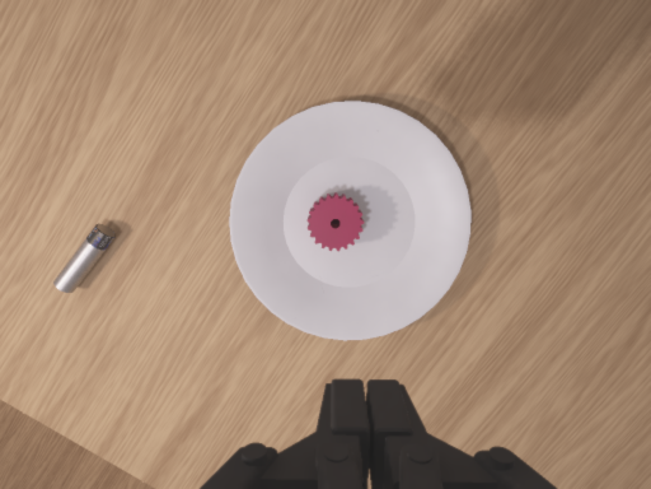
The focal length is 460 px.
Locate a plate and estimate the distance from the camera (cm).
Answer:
(392, 201), 39.3 cm

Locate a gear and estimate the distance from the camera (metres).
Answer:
[335,231], 0.375 metres

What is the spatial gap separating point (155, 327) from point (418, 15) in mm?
350

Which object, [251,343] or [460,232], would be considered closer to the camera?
[460,232]

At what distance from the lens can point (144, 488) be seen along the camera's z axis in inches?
46.22

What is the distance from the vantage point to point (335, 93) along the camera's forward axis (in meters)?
0.38

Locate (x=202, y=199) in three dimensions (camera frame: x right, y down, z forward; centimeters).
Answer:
(-10.6, -3.9, 39.8)

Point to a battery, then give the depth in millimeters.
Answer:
(84,259), 390 millimeters

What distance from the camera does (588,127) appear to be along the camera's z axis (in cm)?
38.4

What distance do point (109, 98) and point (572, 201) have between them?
0.40m

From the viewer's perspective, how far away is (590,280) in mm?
410

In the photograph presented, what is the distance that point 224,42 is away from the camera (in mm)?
373

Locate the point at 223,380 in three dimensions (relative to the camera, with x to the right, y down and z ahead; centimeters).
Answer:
(-9.6, 12.7, 43.0)

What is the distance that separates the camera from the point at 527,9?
0.37 m

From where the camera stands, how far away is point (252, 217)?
0.39m

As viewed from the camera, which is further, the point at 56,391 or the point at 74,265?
the point at 56,391

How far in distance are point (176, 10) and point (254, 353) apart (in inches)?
11.71

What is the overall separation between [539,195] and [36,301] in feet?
1.49

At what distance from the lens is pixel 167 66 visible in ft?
1.24
